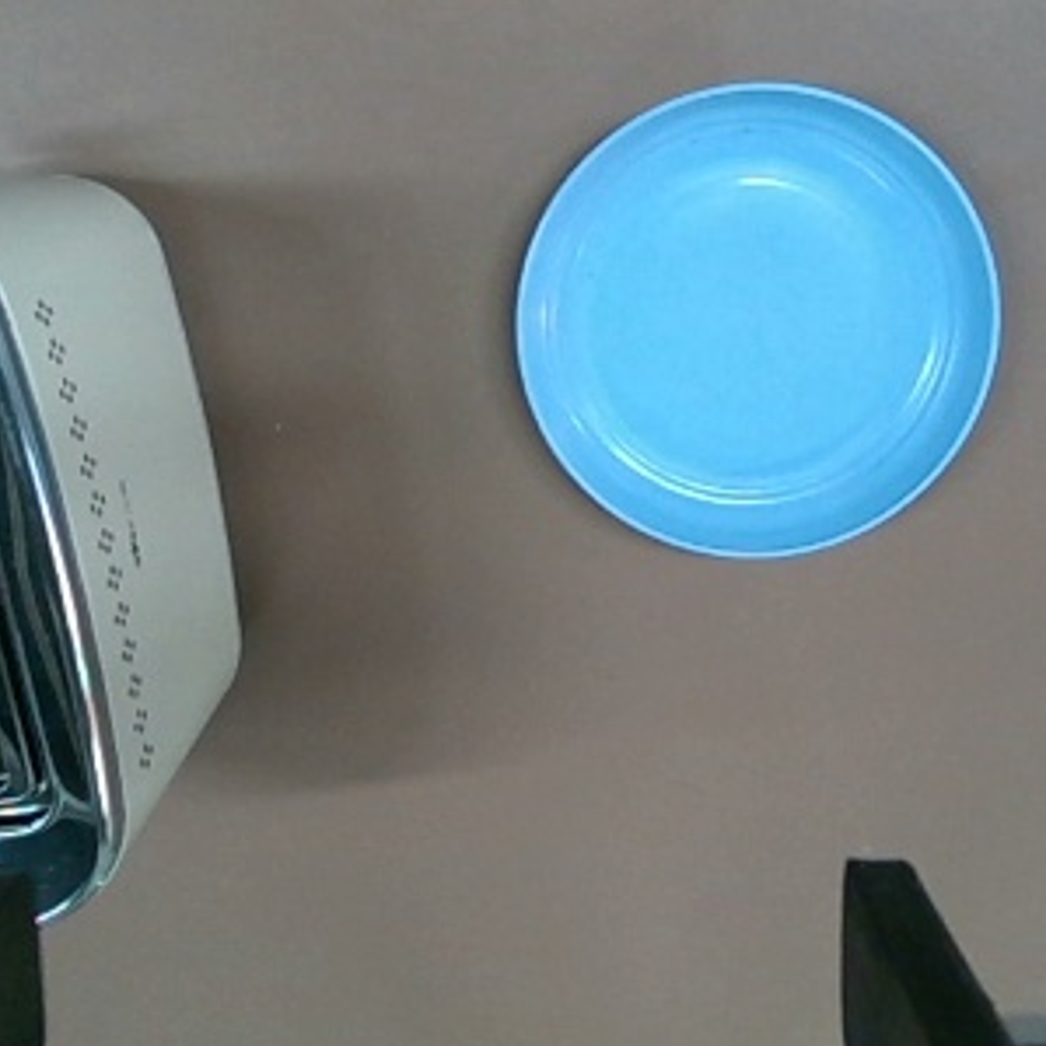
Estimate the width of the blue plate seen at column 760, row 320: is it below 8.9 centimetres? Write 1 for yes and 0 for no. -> 0
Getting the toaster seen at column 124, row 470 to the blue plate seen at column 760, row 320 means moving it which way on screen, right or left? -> right
